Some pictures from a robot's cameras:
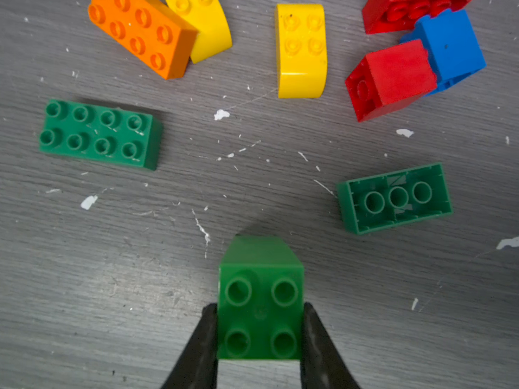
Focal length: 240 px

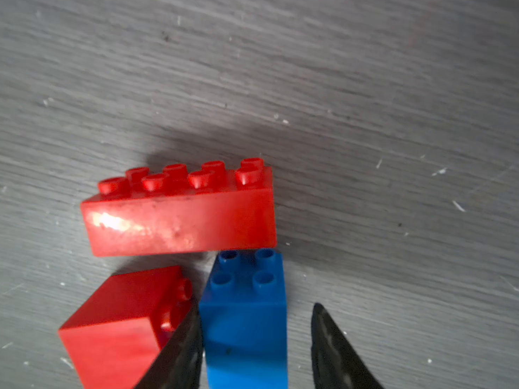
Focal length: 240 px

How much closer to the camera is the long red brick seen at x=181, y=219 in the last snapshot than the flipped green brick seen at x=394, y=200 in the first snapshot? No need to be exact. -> 72 millimetres
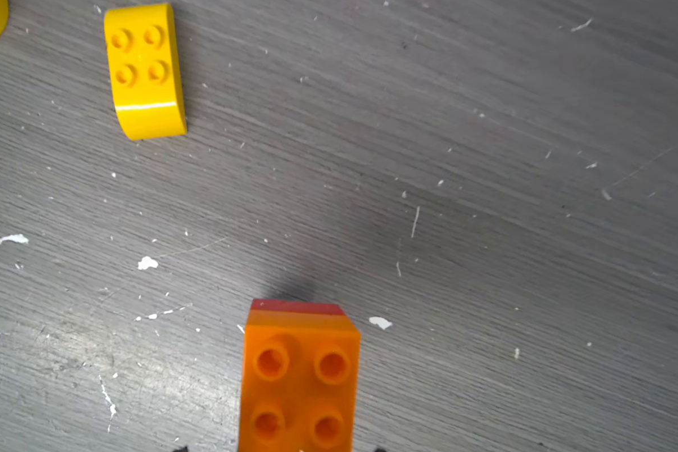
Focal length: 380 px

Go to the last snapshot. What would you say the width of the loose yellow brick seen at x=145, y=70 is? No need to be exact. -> 33 millimetres
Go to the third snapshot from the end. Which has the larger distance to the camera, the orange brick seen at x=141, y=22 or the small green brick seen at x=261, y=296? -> the orange brick
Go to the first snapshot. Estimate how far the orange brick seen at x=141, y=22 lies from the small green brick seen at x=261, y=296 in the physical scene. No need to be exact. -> 155 millimetres
